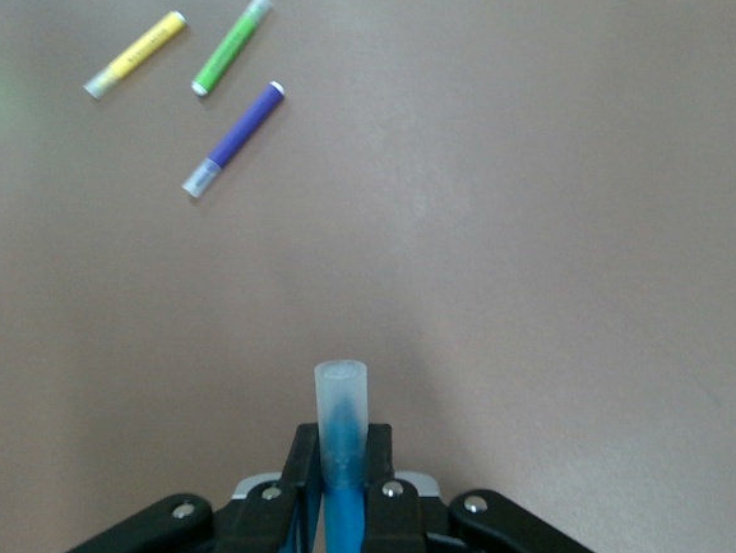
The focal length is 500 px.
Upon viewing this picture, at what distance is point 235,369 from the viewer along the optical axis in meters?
0.370

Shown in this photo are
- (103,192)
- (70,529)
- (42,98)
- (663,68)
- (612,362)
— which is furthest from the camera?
(42,98)

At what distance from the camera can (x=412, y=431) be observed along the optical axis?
32.0cm

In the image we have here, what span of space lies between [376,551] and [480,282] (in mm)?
273

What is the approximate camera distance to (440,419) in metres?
0.319

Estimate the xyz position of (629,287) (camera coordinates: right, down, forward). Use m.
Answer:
(0.172, 0.008, 0.320)

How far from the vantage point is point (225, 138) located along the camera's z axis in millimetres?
452

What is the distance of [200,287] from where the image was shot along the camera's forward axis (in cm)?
40.7

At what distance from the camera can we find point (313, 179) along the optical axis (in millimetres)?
421

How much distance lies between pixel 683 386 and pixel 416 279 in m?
0.180

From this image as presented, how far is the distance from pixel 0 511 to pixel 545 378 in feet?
1.338

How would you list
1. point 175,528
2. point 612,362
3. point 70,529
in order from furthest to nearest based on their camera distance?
point 70,529 > point 612,362 > point 175,528

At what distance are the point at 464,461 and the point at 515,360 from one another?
0.072 m

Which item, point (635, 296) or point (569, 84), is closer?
point (635, 296)

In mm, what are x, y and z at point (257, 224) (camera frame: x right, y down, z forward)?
(-93, -44, 418)

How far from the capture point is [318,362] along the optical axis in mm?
355

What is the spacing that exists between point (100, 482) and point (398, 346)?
9.45 inches

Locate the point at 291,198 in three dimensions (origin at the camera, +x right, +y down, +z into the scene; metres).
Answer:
(-0.065, -0.066, 0.420)

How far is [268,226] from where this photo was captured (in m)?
0.414

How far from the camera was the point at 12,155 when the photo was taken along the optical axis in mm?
542

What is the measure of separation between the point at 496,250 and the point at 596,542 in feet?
0.619

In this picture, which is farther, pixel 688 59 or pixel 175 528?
pixel 688 59

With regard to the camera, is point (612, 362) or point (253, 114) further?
point (253, 114)
